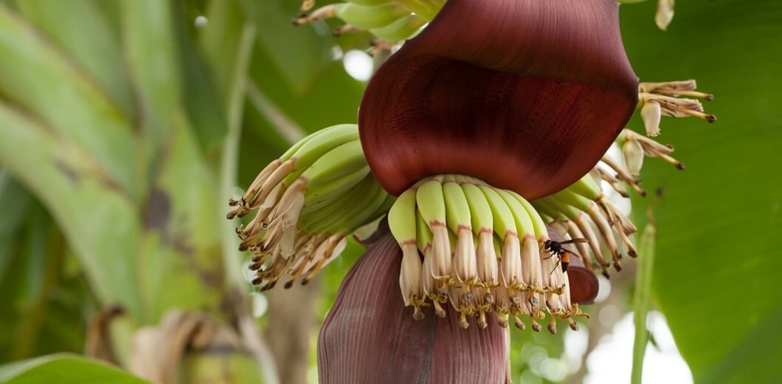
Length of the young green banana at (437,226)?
Looks like 8.5 cm.
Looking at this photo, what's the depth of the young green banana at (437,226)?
Roughly 103.6 cm from the viewpoint.
